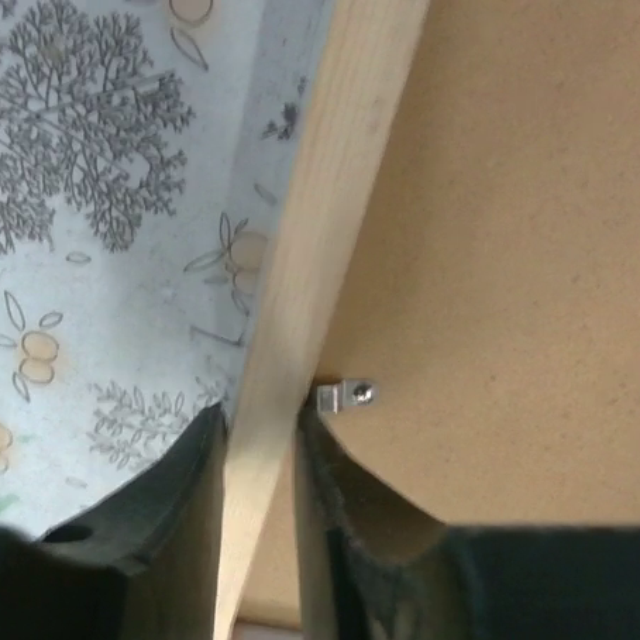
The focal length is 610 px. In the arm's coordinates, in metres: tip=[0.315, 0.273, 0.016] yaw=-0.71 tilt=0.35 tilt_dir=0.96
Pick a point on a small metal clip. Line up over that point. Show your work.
Small metal clip: at (348, 394)
Spot straight below the gripper: (257, 420)
Offset right in the picture ≈ 0.022 m
Offset up in the picture ≈ 0.006 m
Picture right, in the arm's axes = (cos(yaw), sin(yaw)) = (cos(-0.71), sin(-0.71)) = (0.758, -0.652)
Picture up, in the arm's axes = (-sin(yaw), cos(yaw)) = (0.652, 0.758)
Move = offset right × picture right + offset up × picture up = 0.022 × (0.758, -0.652) + 0.006 × (0.652, 0.758) = (0.021, -0.010) m
New position = tip + move = (0.315, 0.273) + (0.021, -0.010) = (0.336, 0.263) m
Distance to move = √(0.021² + (-0.010)²) = 0.023 m
Lined up to begin with (within 0.02 m)? 0.023 ≥ 0.02, so no
